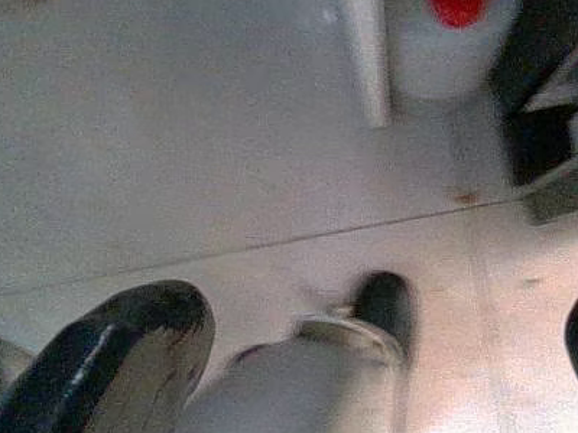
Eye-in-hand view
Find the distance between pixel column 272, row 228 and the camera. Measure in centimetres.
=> approx. 64.6cm
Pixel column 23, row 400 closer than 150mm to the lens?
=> yes
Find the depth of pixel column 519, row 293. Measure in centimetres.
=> approx. 58.5cm
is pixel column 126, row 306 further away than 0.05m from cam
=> yes
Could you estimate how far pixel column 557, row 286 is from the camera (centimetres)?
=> approx. 57.7cm
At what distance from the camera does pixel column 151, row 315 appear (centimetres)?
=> approx. 8.2cm
